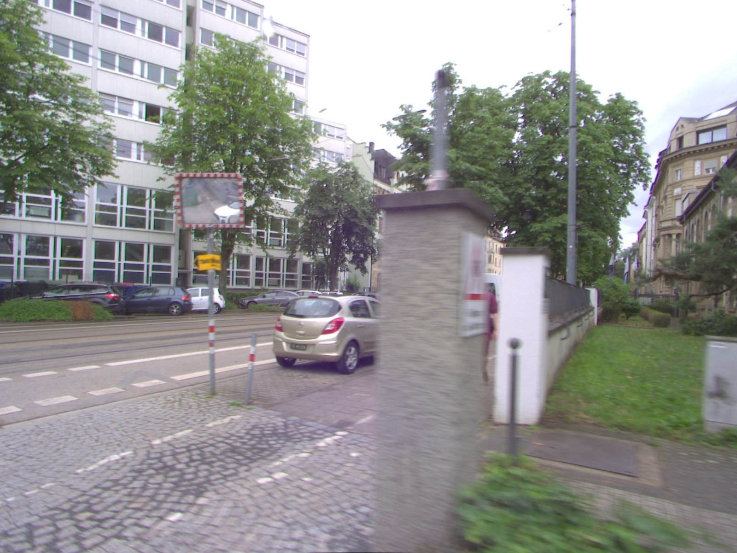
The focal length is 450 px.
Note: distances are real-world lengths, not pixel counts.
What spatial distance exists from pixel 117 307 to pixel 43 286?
249 inches

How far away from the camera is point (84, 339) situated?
11.7 metres

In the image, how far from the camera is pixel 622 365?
860 centimetres

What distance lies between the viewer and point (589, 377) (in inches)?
294

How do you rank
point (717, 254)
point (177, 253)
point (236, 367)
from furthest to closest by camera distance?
point (177, 253) → point (717, 254) → point (236, 367)

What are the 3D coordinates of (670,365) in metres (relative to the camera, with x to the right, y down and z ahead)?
(5.92, 1.68, 8.99)

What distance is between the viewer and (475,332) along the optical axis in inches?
93.5

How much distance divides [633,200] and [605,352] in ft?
77.2

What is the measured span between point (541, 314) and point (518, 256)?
66 cm

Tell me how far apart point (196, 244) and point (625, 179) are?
31849 mm

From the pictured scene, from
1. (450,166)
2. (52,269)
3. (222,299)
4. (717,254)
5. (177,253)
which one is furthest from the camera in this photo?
(177,253)

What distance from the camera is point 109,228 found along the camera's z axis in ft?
98.9

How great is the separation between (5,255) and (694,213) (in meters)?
46.2

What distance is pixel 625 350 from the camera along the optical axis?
10.6 m

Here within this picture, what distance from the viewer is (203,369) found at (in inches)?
342

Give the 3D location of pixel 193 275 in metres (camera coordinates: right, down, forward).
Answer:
(-14.52, -0.10, 37.16)

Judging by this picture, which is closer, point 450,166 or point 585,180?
point 450,166

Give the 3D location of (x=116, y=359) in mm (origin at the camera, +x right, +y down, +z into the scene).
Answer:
(-5196, 1636, 9152)

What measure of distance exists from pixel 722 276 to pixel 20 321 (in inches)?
960

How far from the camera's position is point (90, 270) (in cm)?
2951

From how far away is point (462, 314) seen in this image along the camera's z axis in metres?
2.25

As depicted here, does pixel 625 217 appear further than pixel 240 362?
Yes

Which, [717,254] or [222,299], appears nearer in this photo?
[717,254]
